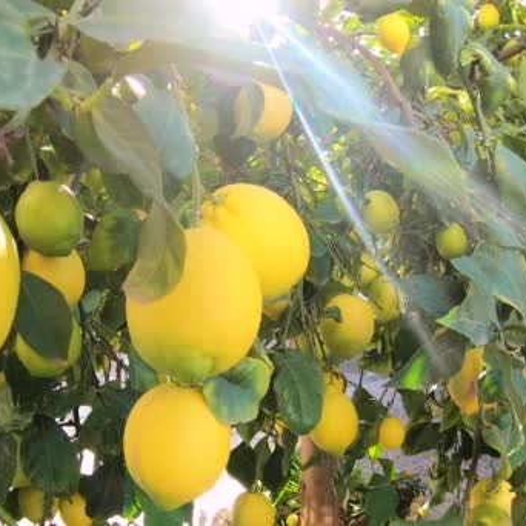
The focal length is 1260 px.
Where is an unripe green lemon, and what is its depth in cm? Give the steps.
Pixel: (48, 219)
Edges: (34, 182), (62, 256)
Span in the image = √((62 − 34)² + (256 − 182)²) = 79 px
Actual span ≈ 4.3 cm
Distance = focal length × actual span ÷ span in the image = 1260 × 4.3 ÷ 79 = 68.6 cm
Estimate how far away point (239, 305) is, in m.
0.65
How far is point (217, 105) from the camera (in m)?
0.89
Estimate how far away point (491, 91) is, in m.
0.96
